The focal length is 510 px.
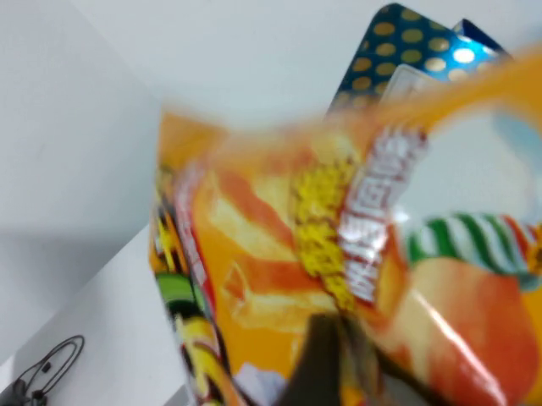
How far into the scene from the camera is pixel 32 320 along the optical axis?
1.08m

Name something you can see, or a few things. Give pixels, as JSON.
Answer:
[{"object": "bag", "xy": [279, 270]}]

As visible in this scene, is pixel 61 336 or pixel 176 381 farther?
pixel 61 336

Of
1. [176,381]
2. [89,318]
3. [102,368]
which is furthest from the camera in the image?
[89,318]

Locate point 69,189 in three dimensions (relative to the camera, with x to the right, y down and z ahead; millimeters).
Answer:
(-375, -47, 969)

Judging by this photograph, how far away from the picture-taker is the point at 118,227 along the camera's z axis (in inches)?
41.76

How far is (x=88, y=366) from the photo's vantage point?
2.691 ft

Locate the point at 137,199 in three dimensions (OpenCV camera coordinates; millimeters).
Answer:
(-267, -31, 1045)

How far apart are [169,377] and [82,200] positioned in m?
0.49

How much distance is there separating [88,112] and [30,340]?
51.8 cm

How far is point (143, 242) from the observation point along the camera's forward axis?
40.88 inches

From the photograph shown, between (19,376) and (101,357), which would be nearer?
(101,357)

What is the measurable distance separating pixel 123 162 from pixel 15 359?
0.48 meters

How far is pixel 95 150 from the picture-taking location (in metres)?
0.95

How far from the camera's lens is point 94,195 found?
1.00m

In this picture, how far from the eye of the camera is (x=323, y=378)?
0.279 ft

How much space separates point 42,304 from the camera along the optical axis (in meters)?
1.07

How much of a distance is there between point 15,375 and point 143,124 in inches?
21.82
